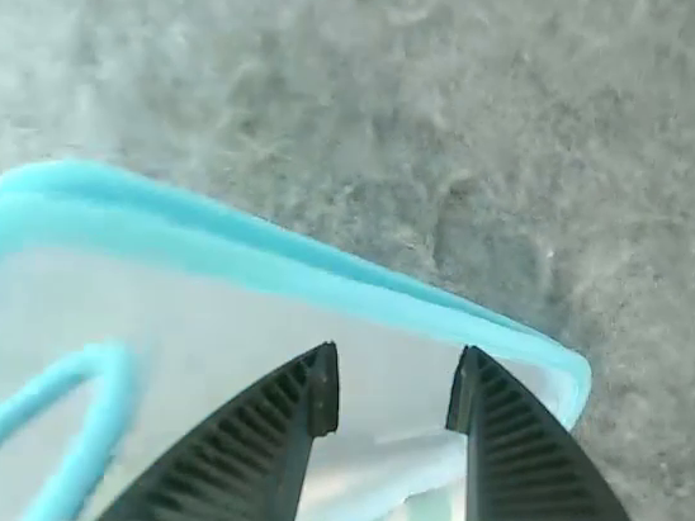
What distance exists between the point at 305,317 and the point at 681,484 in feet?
0.576

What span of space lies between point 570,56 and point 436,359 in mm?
123

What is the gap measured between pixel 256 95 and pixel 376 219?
6.5 centimetres

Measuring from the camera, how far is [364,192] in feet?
0.736

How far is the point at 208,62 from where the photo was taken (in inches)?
8.71

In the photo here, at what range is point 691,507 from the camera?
237 mm

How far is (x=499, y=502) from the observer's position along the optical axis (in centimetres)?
8.4

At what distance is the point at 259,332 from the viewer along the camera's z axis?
0.226 metres

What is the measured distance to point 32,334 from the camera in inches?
9.01

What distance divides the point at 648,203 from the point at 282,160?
0.142 meters

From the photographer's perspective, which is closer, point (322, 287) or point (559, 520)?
point (559, 520)

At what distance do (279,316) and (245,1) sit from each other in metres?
0.117

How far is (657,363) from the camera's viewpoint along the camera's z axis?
0.226 m

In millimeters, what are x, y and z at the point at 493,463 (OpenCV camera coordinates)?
(24, 34, 93)

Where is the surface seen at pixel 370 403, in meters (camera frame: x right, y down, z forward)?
(0.010, 0.058, 0.230)

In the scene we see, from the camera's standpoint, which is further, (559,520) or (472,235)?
(472,235)

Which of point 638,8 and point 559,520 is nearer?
point 559,520

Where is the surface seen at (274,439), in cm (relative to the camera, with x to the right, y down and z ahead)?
(-1.3, 3.1, 10.0)

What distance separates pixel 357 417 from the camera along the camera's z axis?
232 millimetres

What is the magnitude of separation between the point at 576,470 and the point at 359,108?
0.525ft

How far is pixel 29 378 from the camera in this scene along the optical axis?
23.3cm
